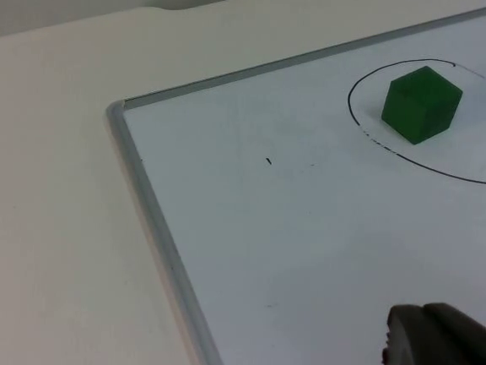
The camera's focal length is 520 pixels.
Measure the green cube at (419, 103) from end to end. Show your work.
Actual span ~ 7.8 cm
Edge pixels: (390, 83), (449, 125)
Span in the image = sqrt((449 - 390)**2 + (125 - 83)**2) = 72 px
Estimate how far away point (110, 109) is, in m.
0.586
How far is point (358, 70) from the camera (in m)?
0.619
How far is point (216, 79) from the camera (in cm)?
61.4
